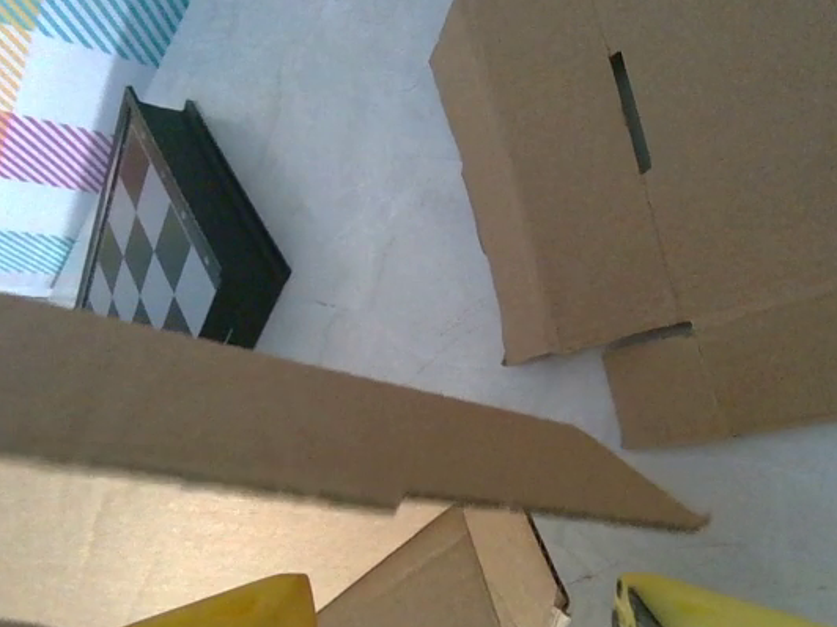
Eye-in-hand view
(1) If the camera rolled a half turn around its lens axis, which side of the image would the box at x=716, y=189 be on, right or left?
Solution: left
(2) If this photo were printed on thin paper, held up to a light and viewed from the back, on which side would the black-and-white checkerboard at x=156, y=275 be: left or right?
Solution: right
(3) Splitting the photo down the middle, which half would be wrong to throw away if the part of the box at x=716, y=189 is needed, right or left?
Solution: right
